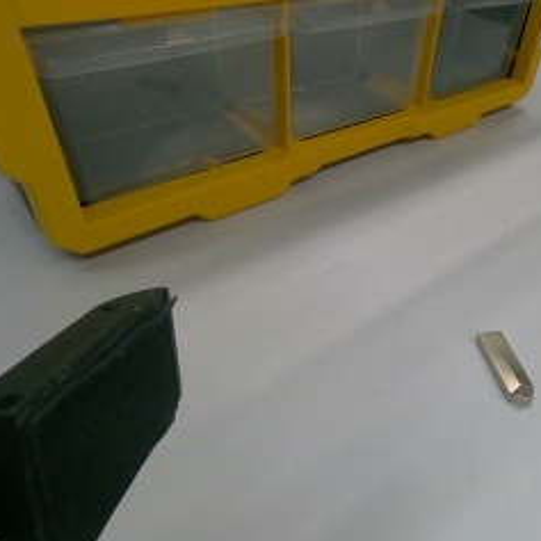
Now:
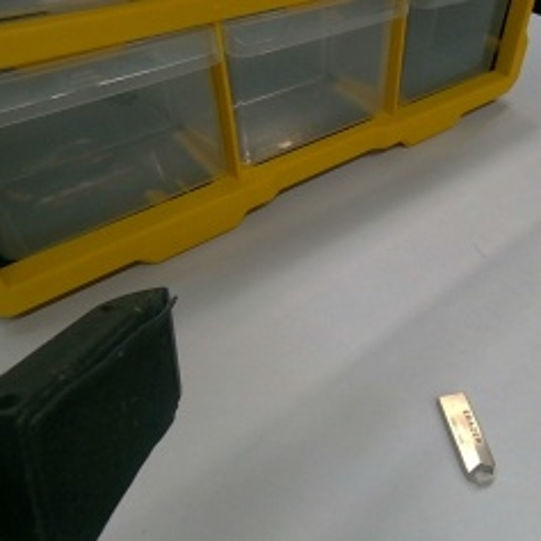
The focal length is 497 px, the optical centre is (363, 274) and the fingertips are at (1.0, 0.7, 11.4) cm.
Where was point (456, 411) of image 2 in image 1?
[495, 346]
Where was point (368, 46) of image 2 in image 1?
[401, 48]
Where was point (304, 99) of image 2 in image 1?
[340, 92]
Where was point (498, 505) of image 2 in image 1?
[538, 423]
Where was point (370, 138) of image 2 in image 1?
[402, 126]
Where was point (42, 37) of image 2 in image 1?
out of view
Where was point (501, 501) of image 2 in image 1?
[540, 421]
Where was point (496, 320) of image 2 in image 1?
[525, 278]
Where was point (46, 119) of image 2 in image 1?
[138, 73]
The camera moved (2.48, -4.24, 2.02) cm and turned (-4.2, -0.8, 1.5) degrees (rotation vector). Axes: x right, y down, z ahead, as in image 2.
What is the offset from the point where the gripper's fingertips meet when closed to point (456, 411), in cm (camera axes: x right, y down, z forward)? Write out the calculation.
Same point in image 1: (495, 346)
Lens distortion: small
Without the rotation = (495, 346) rotated by (4.2, 0.8, -1.5) degrees = (503, 306)
Disparity in y = 306 - 411 = -105 px
Pixels from centre = 306 - 274 = 32 px
Depth = (focal length · move down - pixels from centre · move ahead) / disparity = (497 · (-4.24) - 32 · 2.02) / (-105) = (-2107.28 - 64.64) / (-105) = -2171.92 / (-105) = 20.7 cm
Right of the camera = (x - centre x) · depth / focal length = (456 - 363) · 20.7 / 497 = 3.9 cm
Down from the camera = (y - centre y) · depth / focal length = (411 - 274) · 20.7 / 497 = 5.7 cm
Offset = (right, down, depth) - fingertips = (3.9, 5.7, 20.7) - (1.0, 0.7, 11.4) = (2.9, 5.0, 9.3) cm
Between the fingers? no
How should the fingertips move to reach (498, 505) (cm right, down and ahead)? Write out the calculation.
Same point in image 1: (538, 423)
Lens distortion: small
Without the rotation = (538, 423) rotated by (4.2, 0.8, -1.5) degrees = (546, 380)
Disparity in y = 380 - 505 = -125 px
Pixels from centre = 380 - 274 = 106 px
Depth = (focal length · move down - pixels from centre · move ahead) / disparity = (497 · (-4.24) - 106 · 2.02) / (-125) = (-2107.28 - 214.12) / (-125) = -2321.4 / (-125) = 18.6 cm
Right of the camera = (x - centre x) · depth / focal length = (498 - 363) · 18.6 / 497 = 5.1 cm
Down from the camera = (y - centre y) · depth / focal length = (505 - 274) · 18.6 / 497 = 8.6 cm
Offset = (right, down, depth) - fingertips = (5.1, 8.6, 18.6) - (1.0, 0.7, 11.4) = (4.1, 7.9, 7.2) cm
Between the fingers? no
